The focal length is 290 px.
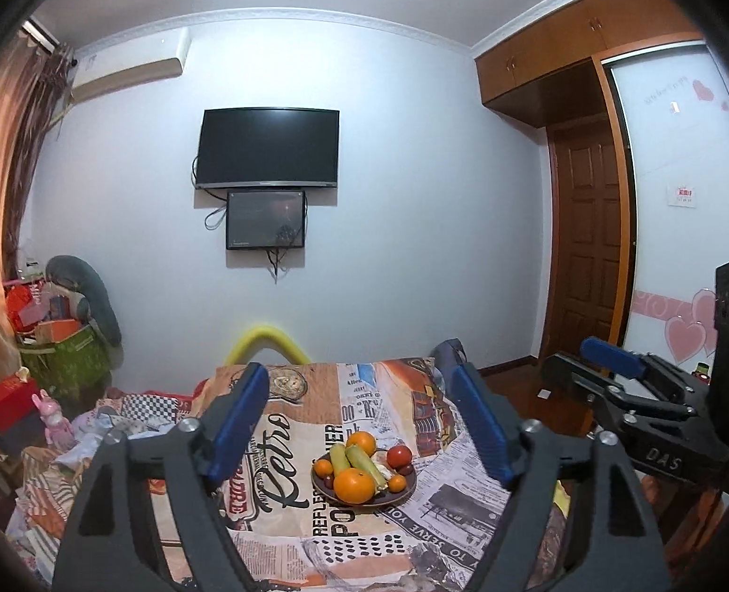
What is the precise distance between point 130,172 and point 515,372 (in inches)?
117.23

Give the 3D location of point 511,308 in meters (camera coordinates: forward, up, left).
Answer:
(2.017, -0.097, -1.119)

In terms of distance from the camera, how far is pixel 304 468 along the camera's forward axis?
19.47 inches

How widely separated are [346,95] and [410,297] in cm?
125.5

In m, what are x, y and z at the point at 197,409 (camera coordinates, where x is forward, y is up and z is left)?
(0.695, -0.331, 0.482)

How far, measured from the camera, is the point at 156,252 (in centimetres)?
121.1

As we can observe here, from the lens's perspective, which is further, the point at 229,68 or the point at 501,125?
the point at 501,125

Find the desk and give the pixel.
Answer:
(290, 542)

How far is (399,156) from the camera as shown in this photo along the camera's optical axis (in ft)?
5.02

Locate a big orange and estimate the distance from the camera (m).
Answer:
[354, 486], 0.376 m

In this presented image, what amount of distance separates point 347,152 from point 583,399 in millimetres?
1577

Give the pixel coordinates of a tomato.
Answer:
(400,455)

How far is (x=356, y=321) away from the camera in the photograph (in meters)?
1.63

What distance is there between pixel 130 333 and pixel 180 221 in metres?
0.69

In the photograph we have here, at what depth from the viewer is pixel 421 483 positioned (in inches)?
17.96

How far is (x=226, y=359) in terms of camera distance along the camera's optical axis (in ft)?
4.69

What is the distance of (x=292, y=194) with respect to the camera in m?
1.32

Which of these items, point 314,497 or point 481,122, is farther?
point 481,122

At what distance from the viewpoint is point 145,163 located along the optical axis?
1094 mm

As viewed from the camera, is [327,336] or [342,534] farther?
[327,336]
